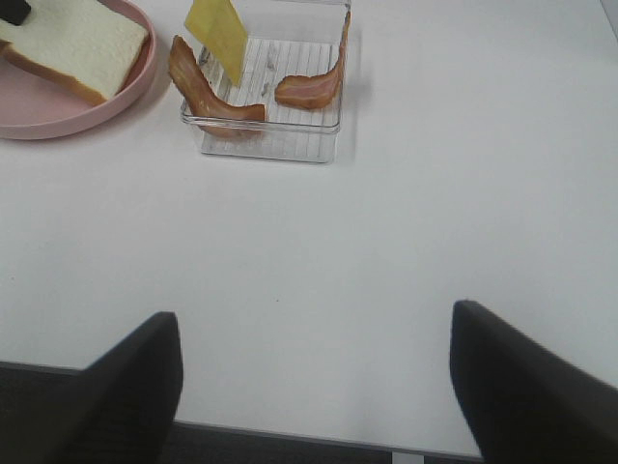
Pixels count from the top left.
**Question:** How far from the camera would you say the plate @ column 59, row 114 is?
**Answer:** 450 millimetres

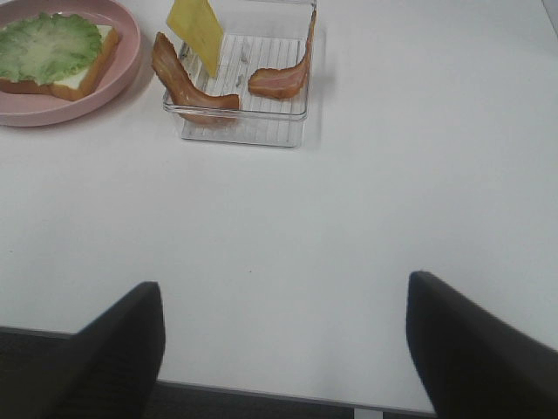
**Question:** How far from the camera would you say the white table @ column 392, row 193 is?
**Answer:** 399 millimetres

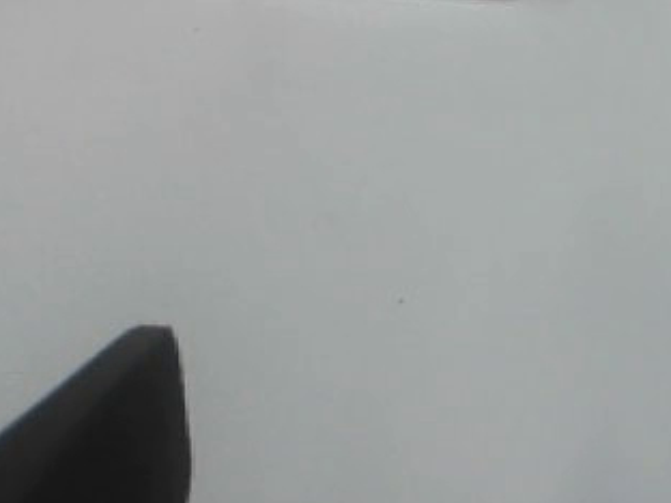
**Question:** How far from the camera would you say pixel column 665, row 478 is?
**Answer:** 325 millimetres

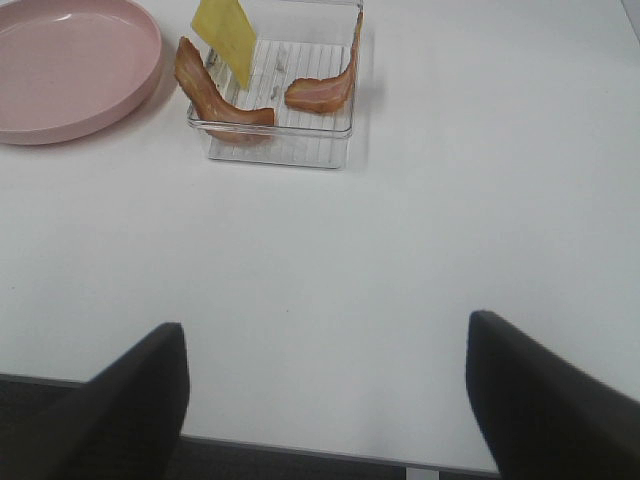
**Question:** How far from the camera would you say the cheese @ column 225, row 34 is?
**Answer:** 454 millimetres

